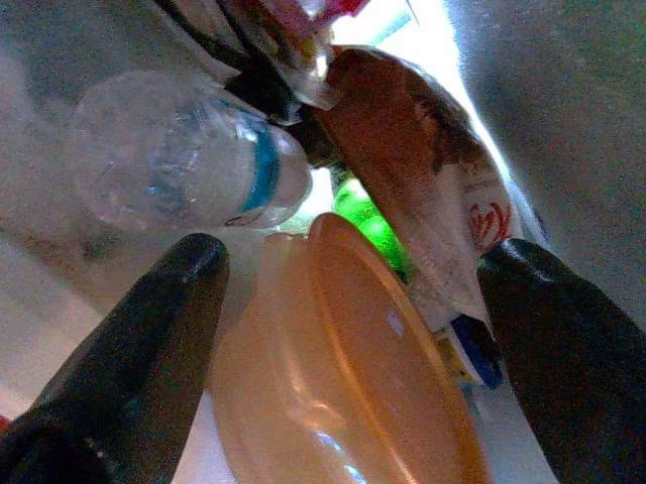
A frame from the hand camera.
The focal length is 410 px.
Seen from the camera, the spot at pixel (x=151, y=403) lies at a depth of 6.1 cm.
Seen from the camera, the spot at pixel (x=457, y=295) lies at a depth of 29.7 cm.
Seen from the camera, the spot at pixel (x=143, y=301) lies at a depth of 6.9 cm.
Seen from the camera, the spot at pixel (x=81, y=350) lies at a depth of 6.2 cm.
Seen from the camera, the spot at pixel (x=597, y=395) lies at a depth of 6.2 cm.
